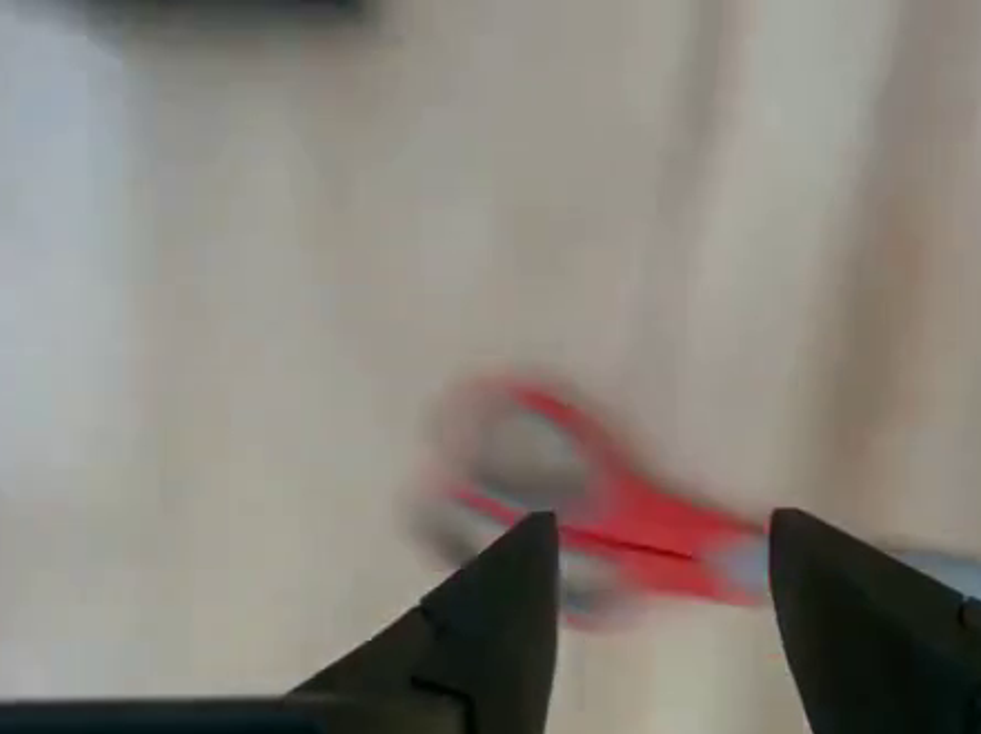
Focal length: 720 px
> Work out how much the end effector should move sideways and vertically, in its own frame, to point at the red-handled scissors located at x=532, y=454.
Left by 2.9 centimeters and down by 3.6 centimeters
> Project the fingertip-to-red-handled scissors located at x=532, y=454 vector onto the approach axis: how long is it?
11.2 centimeters
